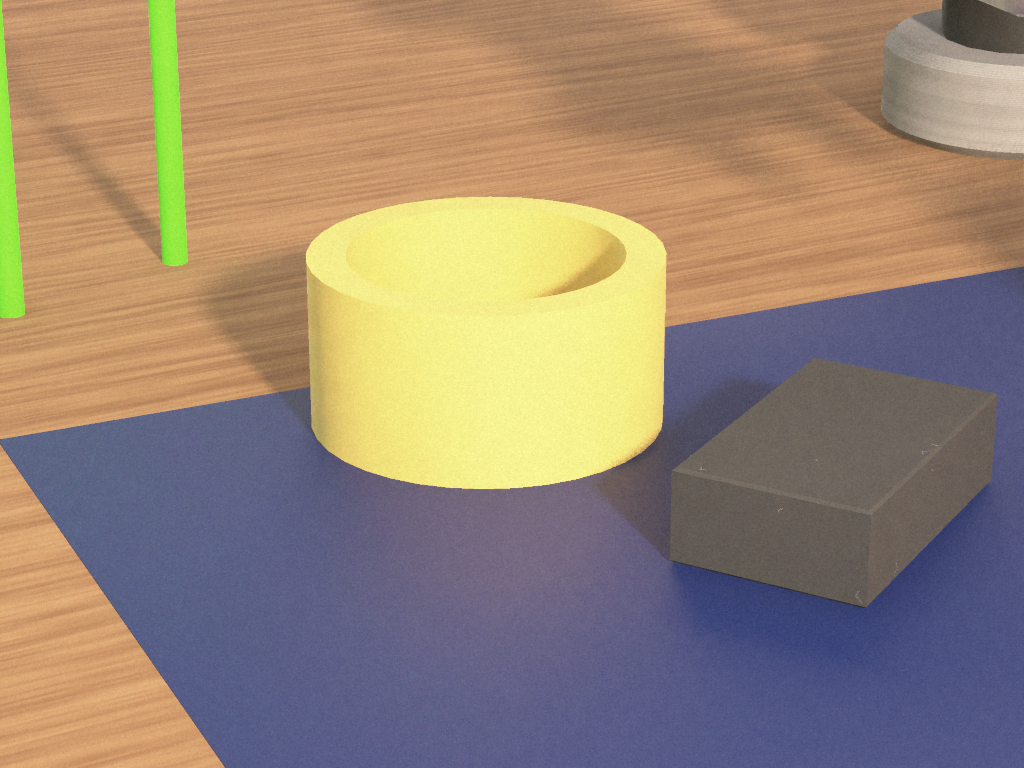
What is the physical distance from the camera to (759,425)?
655mm

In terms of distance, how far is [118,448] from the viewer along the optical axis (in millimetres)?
707

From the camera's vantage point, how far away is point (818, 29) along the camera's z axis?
1122mm

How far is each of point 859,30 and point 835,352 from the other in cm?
38.1

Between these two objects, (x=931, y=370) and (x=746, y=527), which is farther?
(x=931, y=370)

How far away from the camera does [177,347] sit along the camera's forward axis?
777mm

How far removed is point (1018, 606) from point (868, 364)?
0.510ft

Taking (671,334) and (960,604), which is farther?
(671,334)

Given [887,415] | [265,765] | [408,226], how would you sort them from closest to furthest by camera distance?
[265,765] < [887,415] < [408,226]

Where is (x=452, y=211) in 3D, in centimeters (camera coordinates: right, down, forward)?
(-1.7, -4.9, 74.3)

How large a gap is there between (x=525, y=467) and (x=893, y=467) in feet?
0.332

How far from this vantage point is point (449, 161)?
948mm

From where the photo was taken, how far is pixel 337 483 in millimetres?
685

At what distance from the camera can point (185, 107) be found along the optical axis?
101.3 cm

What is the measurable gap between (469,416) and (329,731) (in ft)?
0.430

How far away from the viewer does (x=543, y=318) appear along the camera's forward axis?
0.666m

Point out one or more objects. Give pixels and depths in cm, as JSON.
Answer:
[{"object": "box", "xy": [833, 480], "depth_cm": 62.4}]

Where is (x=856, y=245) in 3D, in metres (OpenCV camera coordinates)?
(0.113, -0.045, 0.861)
